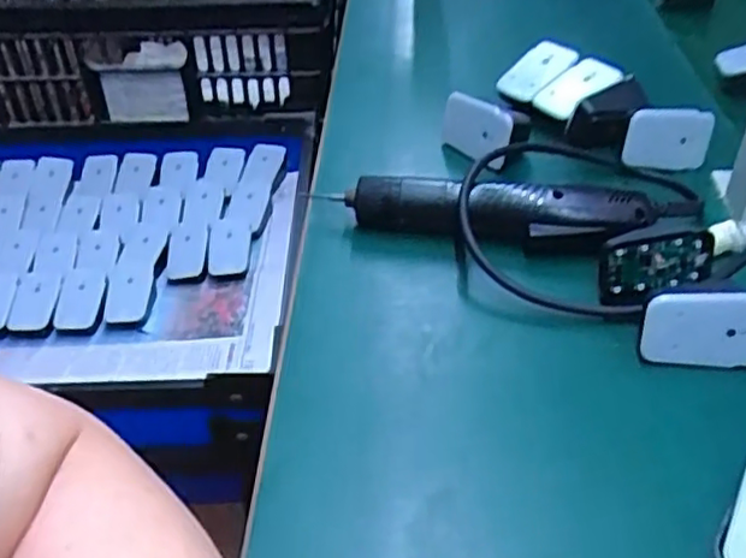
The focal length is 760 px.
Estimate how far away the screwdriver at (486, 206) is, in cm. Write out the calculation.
Opposite edges: (325, 197), (658, 215)
Physical size parallel to the image plane: about 22.4 cm
Size in the image = sqrt((658 - 325)^2 + (215 - 197)^2) = 333 px
Distance from the camera = focal length * physical size / size in the image = 760 * 22.4 / 333 = 51.1 cm
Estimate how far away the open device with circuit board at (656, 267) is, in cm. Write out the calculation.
Opposite edges: (598, 278), (713, 258)
Physical size parallel to the image plane: about 7.2 cm
Size in the image = sqrt((713 - 598)^2 + (278 - 258)^2) = 117 px
Distance from the camera = focal length * physical size / size in the image = 760 * 7.2 / 117 = 46.8 cm
